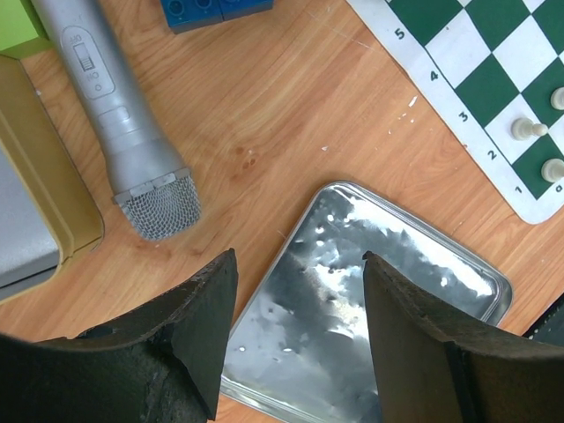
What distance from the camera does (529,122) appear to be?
26.3 cm

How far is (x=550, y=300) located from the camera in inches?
12.10

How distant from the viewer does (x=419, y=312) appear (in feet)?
0.288

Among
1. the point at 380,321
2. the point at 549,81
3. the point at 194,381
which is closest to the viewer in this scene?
the point at 194,381

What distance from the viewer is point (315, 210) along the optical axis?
270mm

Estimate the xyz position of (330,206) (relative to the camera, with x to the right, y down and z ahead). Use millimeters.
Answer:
(34, -3, 270)

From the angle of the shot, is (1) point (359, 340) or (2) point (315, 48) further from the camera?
(1) point (359, 340)

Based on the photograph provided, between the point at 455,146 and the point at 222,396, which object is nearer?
the point at 455,146

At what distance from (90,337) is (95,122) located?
178 millimetres

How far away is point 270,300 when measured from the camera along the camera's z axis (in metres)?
0.284

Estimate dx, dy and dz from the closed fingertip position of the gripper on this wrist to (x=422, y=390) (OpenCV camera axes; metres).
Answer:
(0.022, 0.018, -0.073)

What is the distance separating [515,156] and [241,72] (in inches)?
8.22

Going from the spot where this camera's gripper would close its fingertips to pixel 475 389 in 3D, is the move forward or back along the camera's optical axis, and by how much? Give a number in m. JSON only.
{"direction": "back", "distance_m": 0.095}

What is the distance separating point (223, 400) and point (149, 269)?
0.398 feet

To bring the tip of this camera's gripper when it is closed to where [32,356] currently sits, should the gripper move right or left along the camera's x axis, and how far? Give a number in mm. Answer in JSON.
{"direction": "left", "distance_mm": 34}

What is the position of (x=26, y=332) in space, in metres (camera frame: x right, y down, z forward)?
(-0.180, 0.086, 0.276)

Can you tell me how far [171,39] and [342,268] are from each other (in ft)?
0.633

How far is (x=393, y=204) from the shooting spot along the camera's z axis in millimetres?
270

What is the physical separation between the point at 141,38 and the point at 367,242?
20.3cm

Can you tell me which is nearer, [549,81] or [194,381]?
[194,381]

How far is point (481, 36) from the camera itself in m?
0.254

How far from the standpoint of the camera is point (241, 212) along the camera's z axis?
0.270m

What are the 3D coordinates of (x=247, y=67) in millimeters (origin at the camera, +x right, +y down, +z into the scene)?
(-22, -93, 249)

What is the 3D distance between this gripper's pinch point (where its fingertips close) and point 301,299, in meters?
0.144

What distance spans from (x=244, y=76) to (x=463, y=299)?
0.238 m

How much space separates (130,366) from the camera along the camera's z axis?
0.057 m

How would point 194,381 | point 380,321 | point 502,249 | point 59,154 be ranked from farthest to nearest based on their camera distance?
point 502,249, point 59,154, point 380,321, point 194,381
